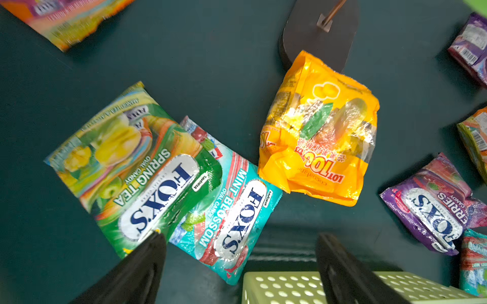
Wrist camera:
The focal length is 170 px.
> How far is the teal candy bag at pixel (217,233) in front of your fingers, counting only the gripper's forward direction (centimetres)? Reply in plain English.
Along the gripper's pointing direction, the teal candy bag at pixel (217,233) lies ahead of the fingertips by 7.6 cm.
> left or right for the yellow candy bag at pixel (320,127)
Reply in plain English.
Compared with the jaws, the yellow candy bag at pixel (320,127) is off to the right.
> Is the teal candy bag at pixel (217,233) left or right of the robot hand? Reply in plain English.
The side of the gripper that the teal candy bag at pixel (217,233) is on is the left.
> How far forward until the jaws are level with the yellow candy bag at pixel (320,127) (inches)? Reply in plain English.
Along the tool axis, the yellow candy bag at pixel (320,127) sits beyond the tool tip by 5.7 in.
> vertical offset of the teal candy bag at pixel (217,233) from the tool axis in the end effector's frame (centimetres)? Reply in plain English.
The gripper's vertical error to the teal candy bag at pixel (217,233), expressed in its own frame, is 9.0 cm down.
